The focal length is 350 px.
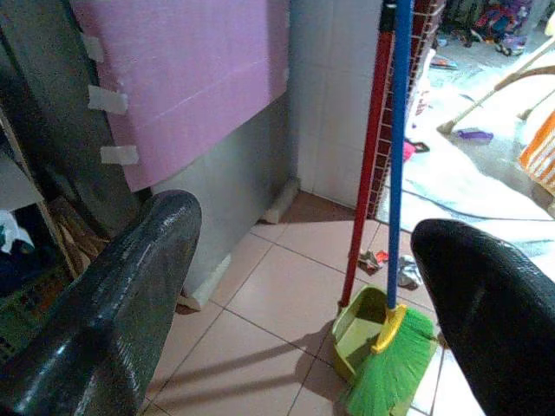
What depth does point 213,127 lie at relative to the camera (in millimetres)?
783

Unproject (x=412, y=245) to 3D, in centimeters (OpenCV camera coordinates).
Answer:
(3.9, 1.1, 10.4)

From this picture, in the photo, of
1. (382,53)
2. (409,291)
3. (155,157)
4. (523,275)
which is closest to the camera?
(523,275)

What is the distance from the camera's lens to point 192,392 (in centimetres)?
86.5

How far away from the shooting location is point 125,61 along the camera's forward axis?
0.536 m

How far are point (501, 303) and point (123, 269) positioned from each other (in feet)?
0.234

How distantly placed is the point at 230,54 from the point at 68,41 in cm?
32.2

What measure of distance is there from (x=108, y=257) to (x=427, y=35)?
1045 mm

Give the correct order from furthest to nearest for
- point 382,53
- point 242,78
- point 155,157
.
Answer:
point 242,78 → point 155,157 → point 382,53

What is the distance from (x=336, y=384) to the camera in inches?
34.89

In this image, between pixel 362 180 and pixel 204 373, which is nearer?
pixel 362 180

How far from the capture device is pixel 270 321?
1004 mm

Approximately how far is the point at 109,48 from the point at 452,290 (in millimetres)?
573

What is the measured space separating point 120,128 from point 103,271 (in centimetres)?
59.3

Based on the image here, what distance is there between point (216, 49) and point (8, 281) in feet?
2.227

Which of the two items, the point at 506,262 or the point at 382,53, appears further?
the point at 382,53

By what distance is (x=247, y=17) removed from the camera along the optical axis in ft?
2.507

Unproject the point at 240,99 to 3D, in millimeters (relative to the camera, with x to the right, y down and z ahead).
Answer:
(-95, -259, 843)

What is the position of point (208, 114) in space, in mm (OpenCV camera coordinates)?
(-153, -198, 752)

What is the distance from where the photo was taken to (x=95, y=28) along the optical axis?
488 mm

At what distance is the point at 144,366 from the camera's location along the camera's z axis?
7.2 centimetres

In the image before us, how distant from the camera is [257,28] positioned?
0.812 meters

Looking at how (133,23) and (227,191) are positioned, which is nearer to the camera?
(133,23)
